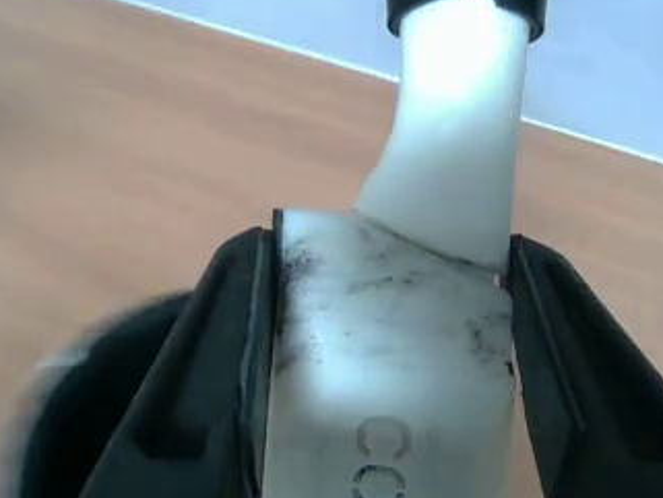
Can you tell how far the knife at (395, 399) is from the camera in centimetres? Somewhere near 11.3 cm.
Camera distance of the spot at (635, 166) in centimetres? Roughly 63.4 cm.
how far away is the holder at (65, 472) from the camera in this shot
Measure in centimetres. About 24.0 cm from the camera.
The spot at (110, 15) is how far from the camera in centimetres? The depth is 86.9 cm.
